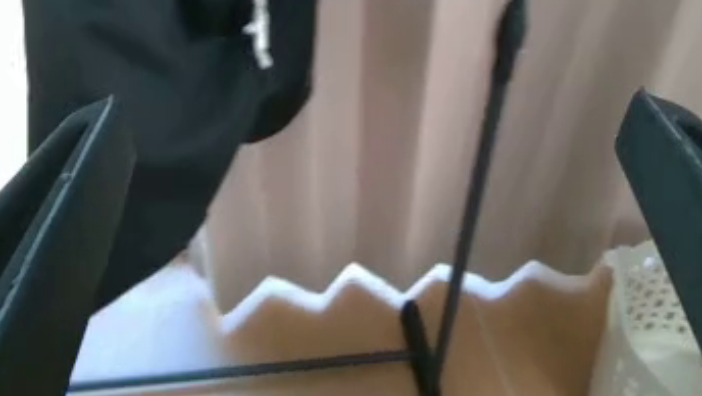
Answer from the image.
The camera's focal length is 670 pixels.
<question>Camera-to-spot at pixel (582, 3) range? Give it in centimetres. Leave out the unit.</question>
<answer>103</answer>
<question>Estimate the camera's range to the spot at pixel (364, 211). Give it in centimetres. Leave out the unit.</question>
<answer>139</answer>
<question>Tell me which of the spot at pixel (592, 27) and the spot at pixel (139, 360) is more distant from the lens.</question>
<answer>spot at pixel (139, 360)</answer>
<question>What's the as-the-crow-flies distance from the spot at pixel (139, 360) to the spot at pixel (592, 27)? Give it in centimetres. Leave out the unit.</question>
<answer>106</answer>
